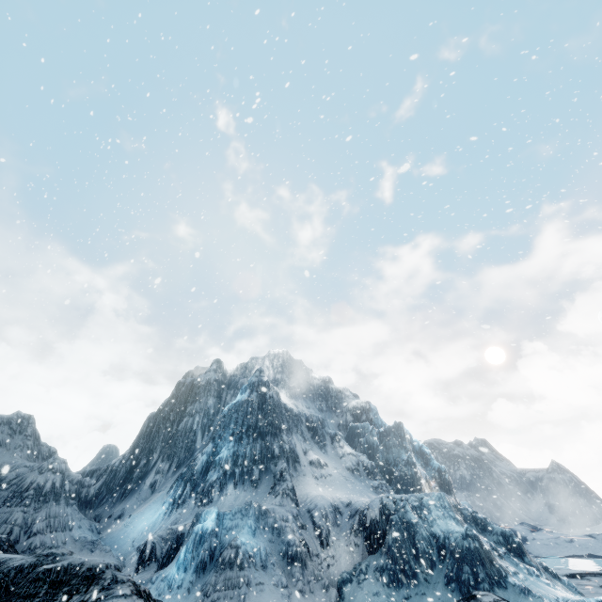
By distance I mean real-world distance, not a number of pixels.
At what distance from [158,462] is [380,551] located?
91.3 feet

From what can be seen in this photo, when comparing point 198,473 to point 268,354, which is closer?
point 198,473

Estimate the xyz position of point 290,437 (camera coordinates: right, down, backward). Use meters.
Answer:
(-1.18, 14.98, -32.94)

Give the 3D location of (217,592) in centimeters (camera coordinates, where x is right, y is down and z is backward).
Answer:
(-375, 1313, -1357)

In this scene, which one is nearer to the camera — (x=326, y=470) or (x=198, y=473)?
(x=198, y=473)

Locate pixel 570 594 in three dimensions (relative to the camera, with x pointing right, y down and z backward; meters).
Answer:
(13.55, 14.78, -15.13)

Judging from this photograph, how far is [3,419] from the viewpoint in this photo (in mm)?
26672

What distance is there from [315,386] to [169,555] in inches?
1322

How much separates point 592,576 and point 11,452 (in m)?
45.7

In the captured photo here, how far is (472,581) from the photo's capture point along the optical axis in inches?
575

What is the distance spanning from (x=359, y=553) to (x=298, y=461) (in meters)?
12.3

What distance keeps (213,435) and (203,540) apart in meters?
15.2

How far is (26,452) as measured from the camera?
26.3 m

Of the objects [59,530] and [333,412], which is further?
[333,412]

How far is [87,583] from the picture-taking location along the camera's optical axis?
30.0 feet

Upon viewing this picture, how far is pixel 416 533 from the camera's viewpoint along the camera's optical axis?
17656 mm

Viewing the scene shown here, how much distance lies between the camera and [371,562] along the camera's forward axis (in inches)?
680

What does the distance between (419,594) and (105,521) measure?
97.3 ft

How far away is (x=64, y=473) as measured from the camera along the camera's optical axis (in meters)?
23.9

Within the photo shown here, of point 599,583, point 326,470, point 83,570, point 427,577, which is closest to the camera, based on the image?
point 83,570

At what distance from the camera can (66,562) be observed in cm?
991

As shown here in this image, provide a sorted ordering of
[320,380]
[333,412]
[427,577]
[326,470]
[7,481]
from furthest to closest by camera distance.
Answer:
1. [320,380]
2. [333,412]
3. [326,470]
4. [7,481]
5. [427,577]

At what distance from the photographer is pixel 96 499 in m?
32.8
